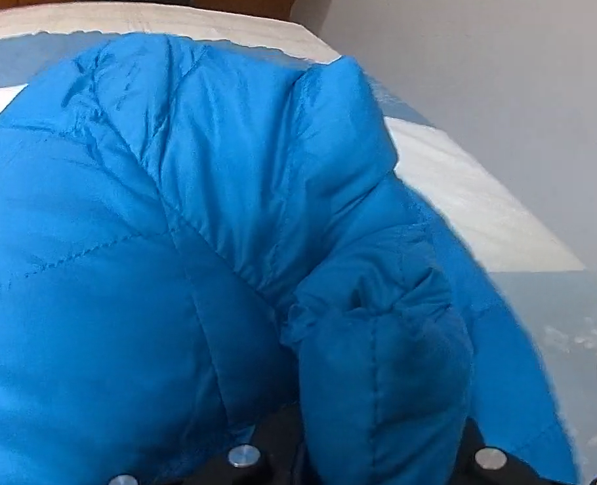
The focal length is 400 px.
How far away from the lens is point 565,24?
82.2 cm

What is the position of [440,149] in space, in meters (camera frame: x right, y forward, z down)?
(0.192, 0.523, -0.132)

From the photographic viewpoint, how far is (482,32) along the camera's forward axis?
1102mm

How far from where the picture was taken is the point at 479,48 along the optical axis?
1125mm

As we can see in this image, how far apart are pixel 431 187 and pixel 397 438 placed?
1.200 ft

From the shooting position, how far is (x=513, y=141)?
1033 mm

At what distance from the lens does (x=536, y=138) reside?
95.8cm

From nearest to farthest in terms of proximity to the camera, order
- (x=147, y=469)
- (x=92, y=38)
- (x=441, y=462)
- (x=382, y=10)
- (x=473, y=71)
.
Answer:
(x=441, y=462) → (x=147, y=469) → (x=92, y=38) → (x=473, y=71) → (x=382, y=10)

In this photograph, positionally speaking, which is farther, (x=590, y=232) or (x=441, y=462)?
(x=590, y=232)

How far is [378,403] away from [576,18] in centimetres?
121.5

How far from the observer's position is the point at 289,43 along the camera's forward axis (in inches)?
32.84

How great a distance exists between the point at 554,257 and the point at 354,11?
1.853 meters

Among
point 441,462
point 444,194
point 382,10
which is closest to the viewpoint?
point 441,462

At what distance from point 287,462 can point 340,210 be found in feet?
0.251

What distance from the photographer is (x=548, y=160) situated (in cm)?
92.7

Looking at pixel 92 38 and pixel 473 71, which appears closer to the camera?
pixel 92 38

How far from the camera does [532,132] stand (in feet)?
3.172

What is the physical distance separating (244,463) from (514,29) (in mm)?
1332

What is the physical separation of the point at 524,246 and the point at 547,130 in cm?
76.8

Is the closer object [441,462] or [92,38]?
[441,462]

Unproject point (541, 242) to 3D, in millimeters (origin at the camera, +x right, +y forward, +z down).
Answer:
(274, 398, -5)

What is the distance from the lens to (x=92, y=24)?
0.644 m

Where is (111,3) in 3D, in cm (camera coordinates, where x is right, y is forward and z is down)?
(-52.9, 86.3, -65.1)
